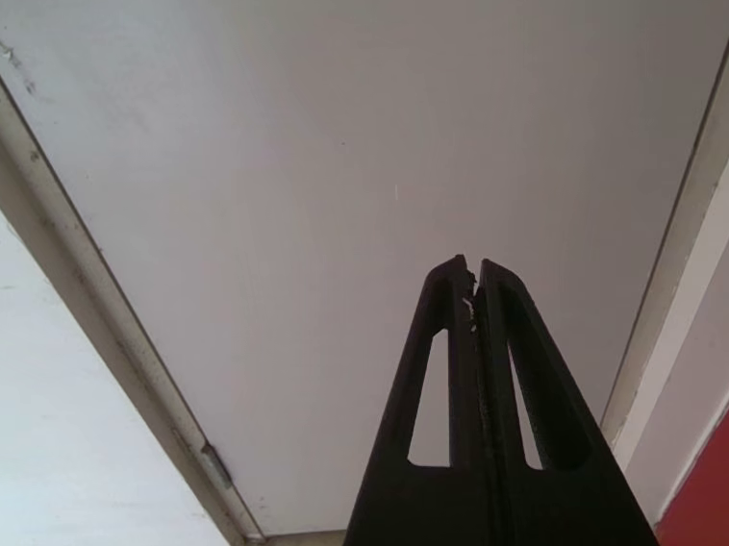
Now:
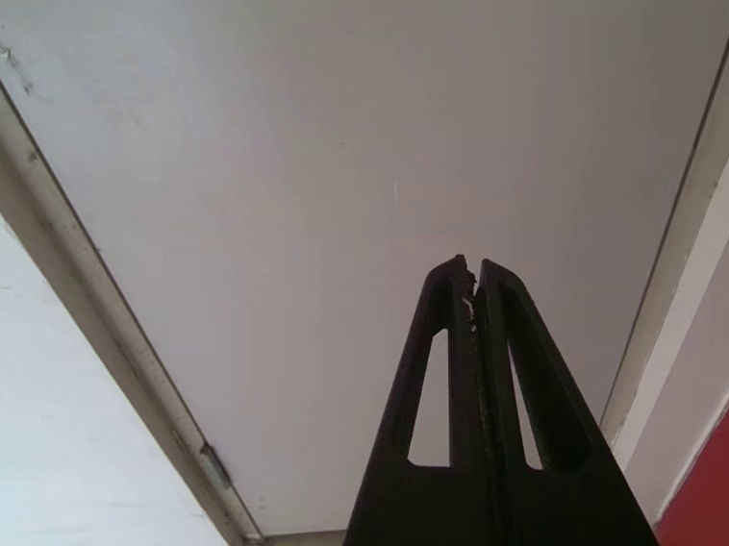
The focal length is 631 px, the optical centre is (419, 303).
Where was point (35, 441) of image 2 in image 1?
[36, 440]
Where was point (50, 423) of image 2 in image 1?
[51, 422]
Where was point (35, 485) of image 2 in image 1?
[36, 485]
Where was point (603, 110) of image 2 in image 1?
[604, 109]
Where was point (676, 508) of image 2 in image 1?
[677, 507]
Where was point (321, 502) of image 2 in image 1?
[322, 501]
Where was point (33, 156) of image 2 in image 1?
[35, 155]
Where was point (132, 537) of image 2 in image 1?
[133, 537]
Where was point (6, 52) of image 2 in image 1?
[8, 52]
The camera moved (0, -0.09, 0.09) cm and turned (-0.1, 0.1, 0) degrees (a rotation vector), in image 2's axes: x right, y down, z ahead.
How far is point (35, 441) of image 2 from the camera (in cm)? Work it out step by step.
Same point in image 1: (36, 440)
Lens distortion: small
With the camera's turn undone = (36, 440) rotated by (0.1, -0.1, 0) degrees = (35, 439)
Shift in y = 439 − 441 = -2 px, too small to triangulate
Depth ≈ 69.1 cm
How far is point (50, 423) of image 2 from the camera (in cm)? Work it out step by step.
Same point in image 1: (51, 422)
Lens distortion: small
With the camera's turn undone = (51, 422) rotated by (0.1, -0.1, 0) degrees = (50, 421)
Shift in y = 421 − 423 = -2 px, too small to triangulate
Depth ≈ 66.9 cm
